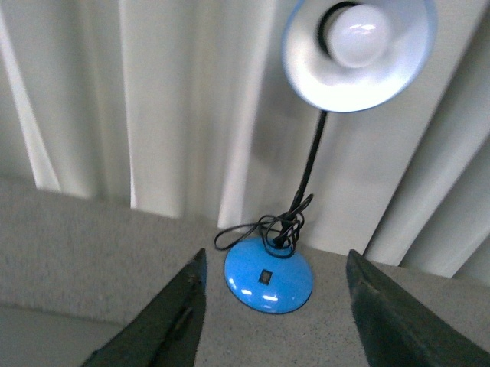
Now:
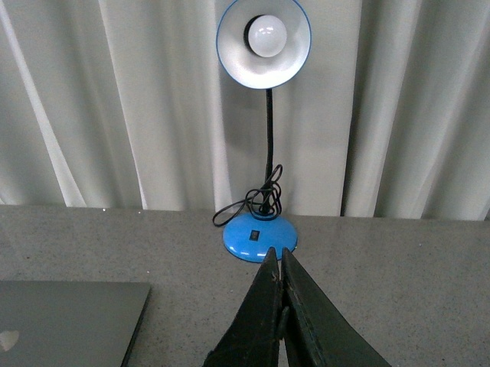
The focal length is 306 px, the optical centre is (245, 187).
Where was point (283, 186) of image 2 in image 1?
[306, 216]
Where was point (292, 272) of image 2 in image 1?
on the gripper
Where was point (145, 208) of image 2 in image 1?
[133, 207]
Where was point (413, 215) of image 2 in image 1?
[445, 274]
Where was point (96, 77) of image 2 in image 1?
[97, 35]
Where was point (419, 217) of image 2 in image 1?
[450, 276]
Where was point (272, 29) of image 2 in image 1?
[372, 29]
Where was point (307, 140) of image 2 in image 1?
[350, 170]
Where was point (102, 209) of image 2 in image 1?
[81, 200]
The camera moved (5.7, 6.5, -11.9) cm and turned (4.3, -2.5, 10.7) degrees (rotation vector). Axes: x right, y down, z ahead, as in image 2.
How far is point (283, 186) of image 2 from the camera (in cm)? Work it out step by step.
Match in image 1: (306, 216)
Lens distortion: small
With the camera's turn undone = (306, 216) rotated by (-4.3, 2.5, -10.7) degrees = (327, 226)
Parallax in x = 327 - 283 = 44 px
Pixels from centre = 327 - 245 = 82 px
Depth = (focal length * move right - pixels from centre * move ahead) / parallax = (306 * 5.7 - 82 * (-11.9)) / 44 = (1744.2 - (-975.8)) / 44 = 2720 / 44 = 61.8 cm
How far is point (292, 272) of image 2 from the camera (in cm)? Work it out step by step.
Match in image 1: it moves with the camera, so can't triangulate
Depth ≈ 8.4 cm
